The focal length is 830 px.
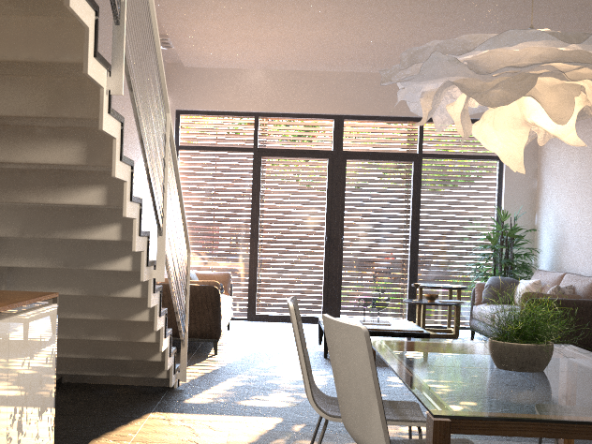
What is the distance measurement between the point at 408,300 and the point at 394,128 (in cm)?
251

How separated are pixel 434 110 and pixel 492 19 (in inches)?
225

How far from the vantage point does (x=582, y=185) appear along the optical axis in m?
9.87

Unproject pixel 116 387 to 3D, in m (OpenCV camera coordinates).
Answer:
(-1.36, 1.25, 6.17)

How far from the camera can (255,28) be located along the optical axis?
9002 mm

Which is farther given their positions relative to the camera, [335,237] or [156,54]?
[335,237]

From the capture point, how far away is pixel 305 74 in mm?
11518

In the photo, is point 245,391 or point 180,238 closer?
point 180,238

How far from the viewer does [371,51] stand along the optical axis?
32.6ft

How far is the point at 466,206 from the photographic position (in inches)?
461

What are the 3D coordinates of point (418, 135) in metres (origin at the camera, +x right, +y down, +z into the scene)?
(1.69, -1.20, 11.72)

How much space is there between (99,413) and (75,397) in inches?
21.7

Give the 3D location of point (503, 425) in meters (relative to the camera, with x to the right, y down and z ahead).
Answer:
(0.57, 0.56, 2.32)

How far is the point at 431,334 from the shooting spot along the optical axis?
34.2 feet

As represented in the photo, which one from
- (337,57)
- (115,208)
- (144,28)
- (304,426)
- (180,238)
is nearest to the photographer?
(144,28)

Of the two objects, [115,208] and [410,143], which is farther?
[410,143]

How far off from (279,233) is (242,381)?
510 centimetres

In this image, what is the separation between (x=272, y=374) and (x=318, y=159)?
509 cm

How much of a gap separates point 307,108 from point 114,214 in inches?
294

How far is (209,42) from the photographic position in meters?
9.70

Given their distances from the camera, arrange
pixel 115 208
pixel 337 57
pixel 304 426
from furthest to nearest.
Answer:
pixel 337 57 > pixel 304 426 > pixel 115 208

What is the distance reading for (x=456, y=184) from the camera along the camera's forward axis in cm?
1172

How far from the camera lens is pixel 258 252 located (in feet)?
37.9
